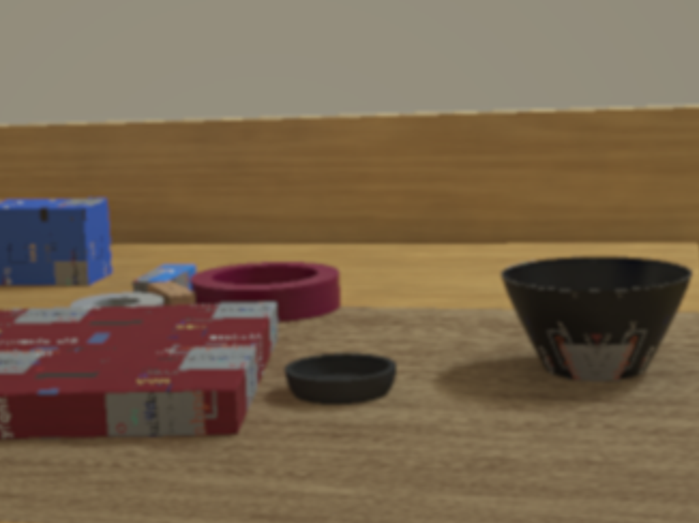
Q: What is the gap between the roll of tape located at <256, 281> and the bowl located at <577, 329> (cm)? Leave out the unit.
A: 17.8
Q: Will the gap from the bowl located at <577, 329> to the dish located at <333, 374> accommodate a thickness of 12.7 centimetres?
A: No
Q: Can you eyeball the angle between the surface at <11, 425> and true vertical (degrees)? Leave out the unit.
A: 0
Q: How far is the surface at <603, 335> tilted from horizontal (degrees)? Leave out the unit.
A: 65
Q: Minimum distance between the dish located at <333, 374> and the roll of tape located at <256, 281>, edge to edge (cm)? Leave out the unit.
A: 15.5
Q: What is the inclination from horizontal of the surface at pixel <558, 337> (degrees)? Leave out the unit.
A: 65
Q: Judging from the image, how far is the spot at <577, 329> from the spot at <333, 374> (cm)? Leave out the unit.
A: 13.9
